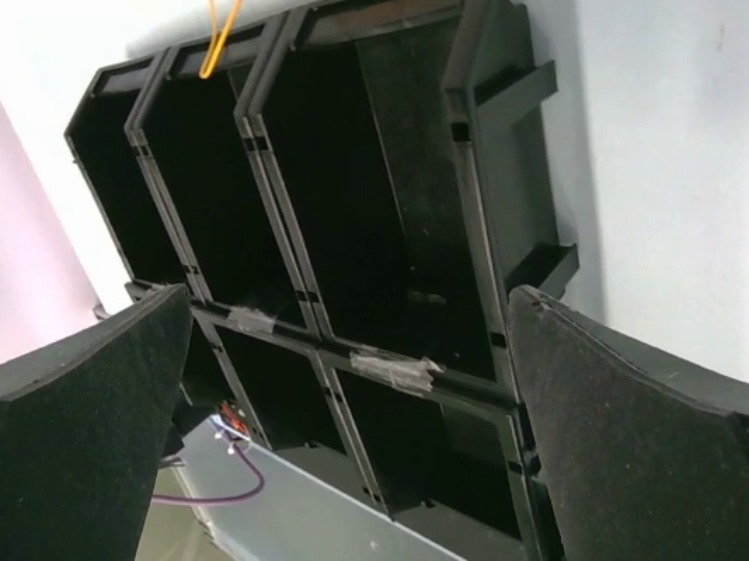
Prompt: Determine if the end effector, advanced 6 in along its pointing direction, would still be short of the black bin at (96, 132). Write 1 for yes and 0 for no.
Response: 1

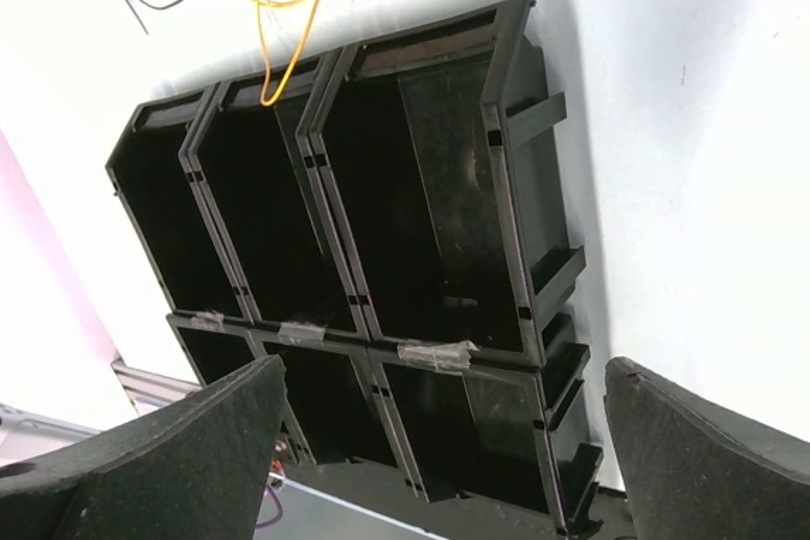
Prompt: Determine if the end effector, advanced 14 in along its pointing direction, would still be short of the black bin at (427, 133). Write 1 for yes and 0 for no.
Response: 0

